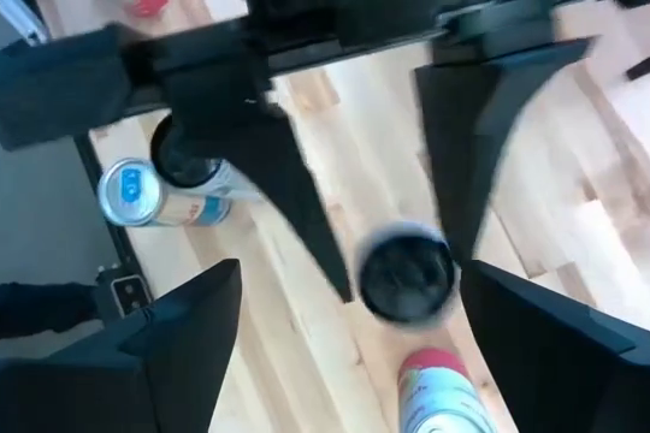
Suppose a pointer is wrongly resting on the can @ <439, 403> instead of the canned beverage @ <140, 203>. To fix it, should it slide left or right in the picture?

Left.

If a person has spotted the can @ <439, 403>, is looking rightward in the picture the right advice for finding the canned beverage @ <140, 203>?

No.

